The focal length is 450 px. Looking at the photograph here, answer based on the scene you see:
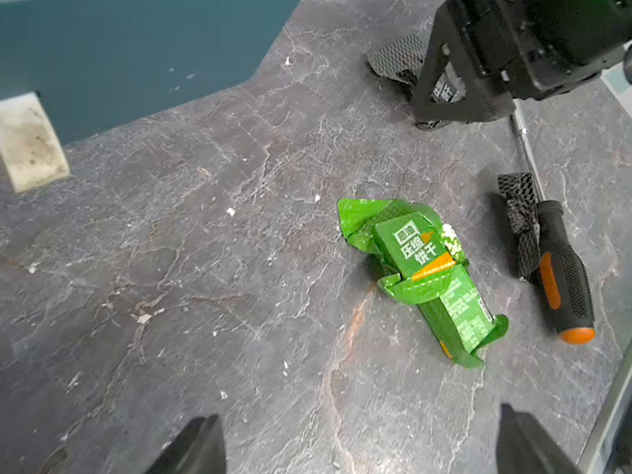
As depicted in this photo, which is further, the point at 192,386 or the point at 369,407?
the point at 369,407

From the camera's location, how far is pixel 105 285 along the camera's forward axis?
0.684 ft

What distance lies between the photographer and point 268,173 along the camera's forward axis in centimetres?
26.0

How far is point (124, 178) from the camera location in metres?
0.227

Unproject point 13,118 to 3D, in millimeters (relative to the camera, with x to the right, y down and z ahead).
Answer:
(-76, -29, 119)

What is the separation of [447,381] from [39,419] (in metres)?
0.195

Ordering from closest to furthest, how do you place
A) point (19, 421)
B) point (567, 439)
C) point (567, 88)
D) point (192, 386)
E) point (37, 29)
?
point (37, 29) → point (19, 421) → point (192, 386) → point (567, 88) → point (567, 439)

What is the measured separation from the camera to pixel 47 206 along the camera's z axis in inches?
8.27

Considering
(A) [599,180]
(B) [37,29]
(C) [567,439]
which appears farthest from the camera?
(A) [599,180]

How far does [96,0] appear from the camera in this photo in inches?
4.17

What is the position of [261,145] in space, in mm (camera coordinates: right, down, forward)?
(-31, -52, 265)

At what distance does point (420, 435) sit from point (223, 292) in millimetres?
125

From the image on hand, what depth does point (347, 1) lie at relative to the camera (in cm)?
34.2

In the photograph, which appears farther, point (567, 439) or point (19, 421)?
point (567, 439)

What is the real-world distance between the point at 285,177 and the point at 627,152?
1.297 feet

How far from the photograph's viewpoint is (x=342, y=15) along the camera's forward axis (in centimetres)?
33.4

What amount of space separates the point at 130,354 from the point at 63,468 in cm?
4.1

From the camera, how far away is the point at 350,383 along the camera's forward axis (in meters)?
0.237

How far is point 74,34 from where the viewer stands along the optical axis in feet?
0.372

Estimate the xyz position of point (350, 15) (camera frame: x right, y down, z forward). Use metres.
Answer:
(0.028, -0.164, 0.338)

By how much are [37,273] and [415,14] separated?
13.07 inches

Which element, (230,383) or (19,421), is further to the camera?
(230,383)

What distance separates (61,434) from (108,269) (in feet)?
0.203
